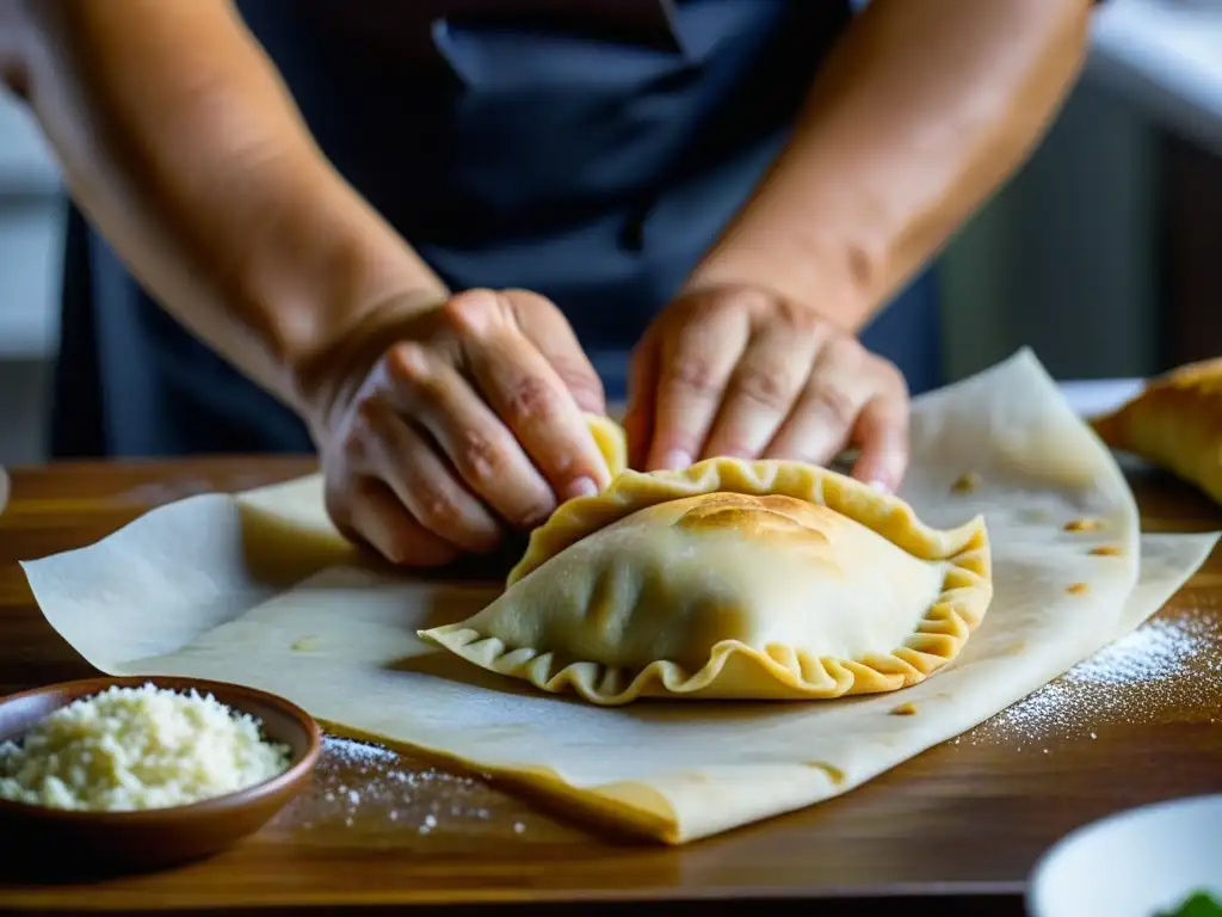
How long is the folded empanada @ <733, 591>? Use a full sentence.
Answer: A ruler laid along the folded empanada @ <733, 591> would read about 17.2 cm.
